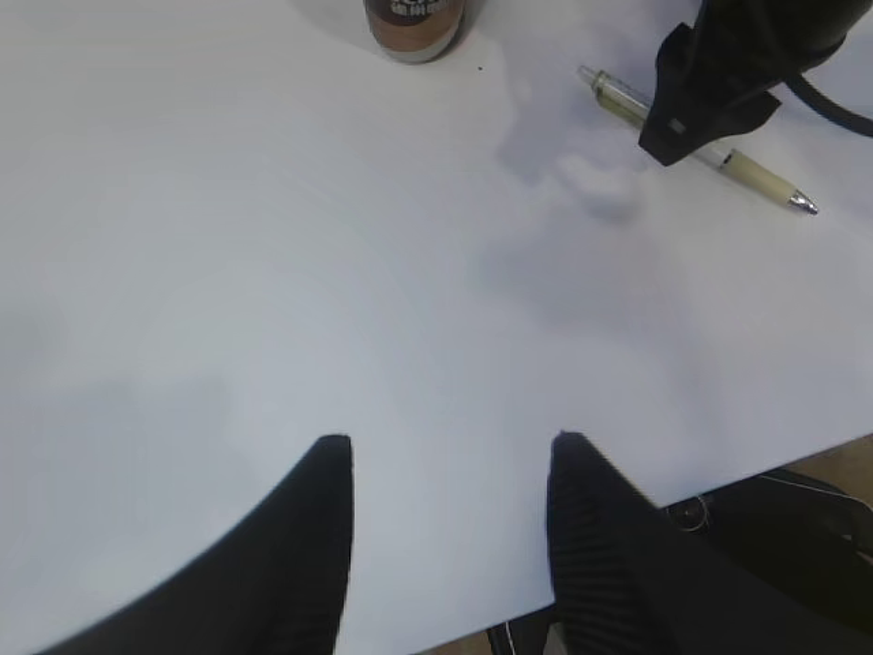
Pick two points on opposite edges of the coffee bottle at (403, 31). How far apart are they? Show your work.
Physical span ≈ 4.6 cm
Edge pixels: (371, 31), (457, 31)
Span in the image = 457 - 371 = 86 px
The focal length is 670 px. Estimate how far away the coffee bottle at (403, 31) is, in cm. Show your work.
Distance = focal length * physical span / span in the image = 670 * 4.6 / 86 = 35.8 cm
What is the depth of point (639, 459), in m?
0.33
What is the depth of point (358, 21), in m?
0.39
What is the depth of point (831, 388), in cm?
33.9
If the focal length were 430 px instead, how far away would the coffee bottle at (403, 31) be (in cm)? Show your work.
Distance = focal length * physical span / span in the image = 430 * 4.6 / 86 = 23.0 cm
